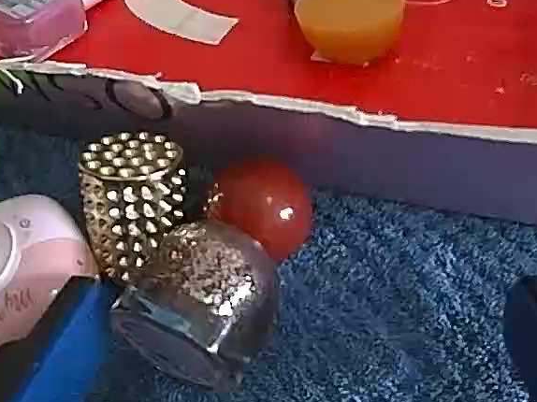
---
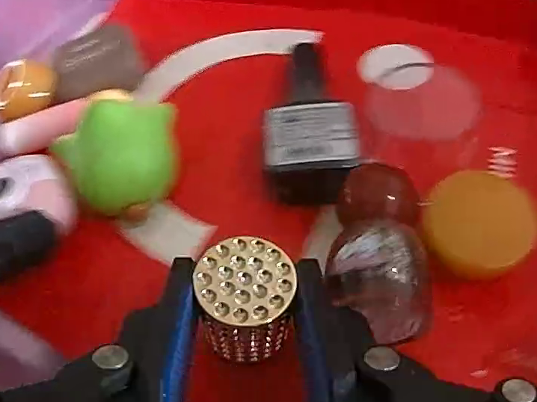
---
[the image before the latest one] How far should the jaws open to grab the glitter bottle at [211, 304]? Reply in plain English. The width of the glitter bottle at [211, 304] is 2.9 cm.
